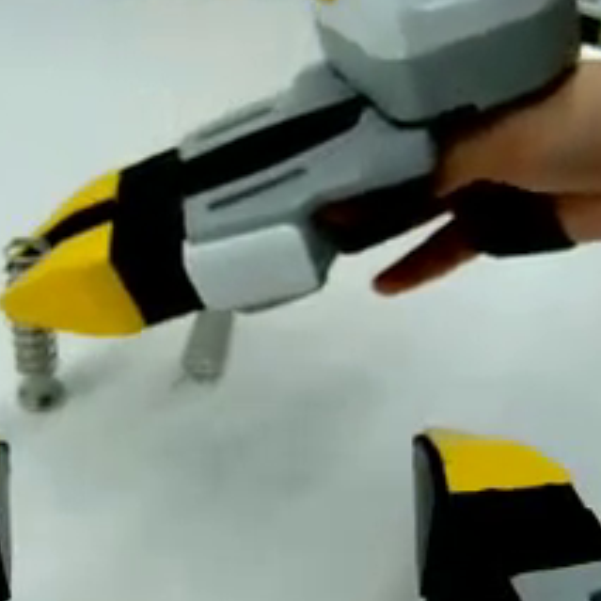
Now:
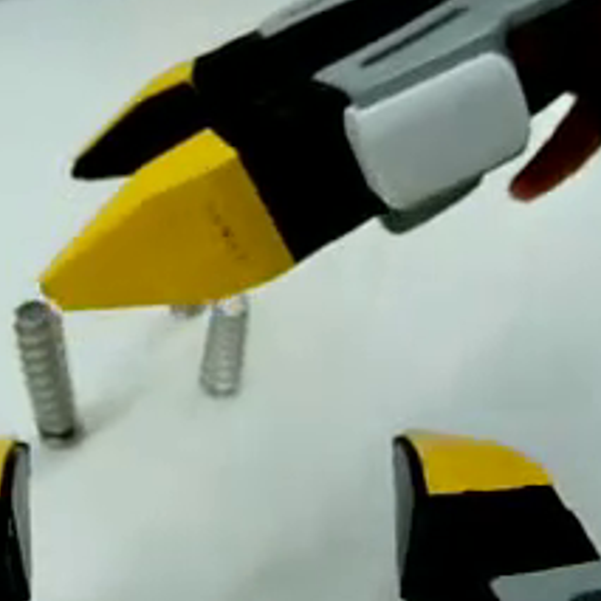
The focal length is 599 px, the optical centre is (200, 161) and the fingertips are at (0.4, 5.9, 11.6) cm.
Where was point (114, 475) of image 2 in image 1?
[97, 447]
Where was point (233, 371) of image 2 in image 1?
[217, 359]
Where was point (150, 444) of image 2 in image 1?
[134, 420]
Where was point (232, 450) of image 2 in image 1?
[211, 432]
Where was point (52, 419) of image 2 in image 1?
[36, 386]
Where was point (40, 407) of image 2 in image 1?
[26, 375]
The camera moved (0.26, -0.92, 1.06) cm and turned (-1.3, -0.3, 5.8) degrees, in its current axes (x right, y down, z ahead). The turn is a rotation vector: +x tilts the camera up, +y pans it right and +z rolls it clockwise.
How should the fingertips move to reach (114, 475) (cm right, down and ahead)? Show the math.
In image 1: (97, 447)
Lens distortion: too large to triangulate
Depth by eye ≈ 18.1 cm
Right of the camera ≈ -2.9 cm
Down from the camera ≈ 10.6 cm
Offset = (right, down, depth) − fingertips = (-2.9, 10.6, 18.1) − (0.4, 5.9, 11.6) = (-3.3, 4.7, 6.5) cm
Between the fingers? no
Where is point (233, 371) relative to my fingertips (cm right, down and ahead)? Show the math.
In image 1: (217, 359)
Lens distortion: too large to triangulate
Depth by eye ≈ 22.1 cm
Right of the camera ≈ 1.3 cm
Down from the camera ≈ 8.1 cm
Offset = (right, down, depth) − fingertips = (1.3, 8.1, 22.1) − (0.4, 5.9, 11.6) = (0.9, 2.2, 10.5) cm
Between the fingers? no
